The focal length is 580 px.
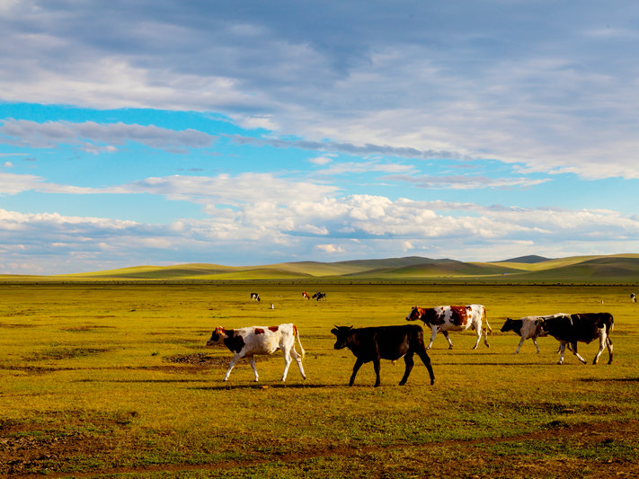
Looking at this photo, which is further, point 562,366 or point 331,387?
point 562,366

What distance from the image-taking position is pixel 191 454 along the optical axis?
11580mm

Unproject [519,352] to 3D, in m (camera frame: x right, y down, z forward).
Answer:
(9.09, 5.17, 26.14)

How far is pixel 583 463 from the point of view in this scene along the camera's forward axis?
10.8 meters

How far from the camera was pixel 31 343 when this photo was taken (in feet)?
97.8

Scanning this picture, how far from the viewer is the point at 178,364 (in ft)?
76.9

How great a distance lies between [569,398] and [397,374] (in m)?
6.37

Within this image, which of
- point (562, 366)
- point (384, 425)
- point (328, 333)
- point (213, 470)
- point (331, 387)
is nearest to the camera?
point (213, 470)

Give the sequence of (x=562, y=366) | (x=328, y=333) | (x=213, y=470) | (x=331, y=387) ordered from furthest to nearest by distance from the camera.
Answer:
(x=328, y=333) → (x=562, y=366) → (x=331, y=387) → (x=213, y=470)

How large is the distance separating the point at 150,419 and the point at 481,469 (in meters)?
8.16

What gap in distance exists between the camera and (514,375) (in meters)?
20.1

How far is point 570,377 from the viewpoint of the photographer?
19.6 meters

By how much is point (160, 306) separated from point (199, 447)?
53.9 metres

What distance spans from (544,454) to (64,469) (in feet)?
30.3

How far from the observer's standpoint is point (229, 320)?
143ft

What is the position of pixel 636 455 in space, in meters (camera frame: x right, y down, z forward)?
(6.21, 4.23, 11.21)

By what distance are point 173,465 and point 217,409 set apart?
4.33 metres

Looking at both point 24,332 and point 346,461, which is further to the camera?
point 24,332

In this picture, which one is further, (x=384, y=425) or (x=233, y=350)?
(x=233, y=350)

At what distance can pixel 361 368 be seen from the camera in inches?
874

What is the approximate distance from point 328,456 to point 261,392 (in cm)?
654

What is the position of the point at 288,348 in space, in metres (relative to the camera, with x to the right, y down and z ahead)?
(-1.06, 3.68, 19.43)

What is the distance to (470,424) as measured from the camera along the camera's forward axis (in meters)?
13.5
